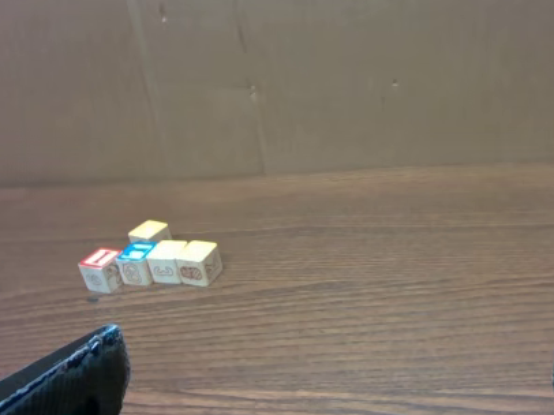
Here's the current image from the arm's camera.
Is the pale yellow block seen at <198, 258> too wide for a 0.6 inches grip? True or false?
true
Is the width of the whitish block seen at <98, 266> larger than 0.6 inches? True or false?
true
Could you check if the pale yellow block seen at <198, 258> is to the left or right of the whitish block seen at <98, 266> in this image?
right
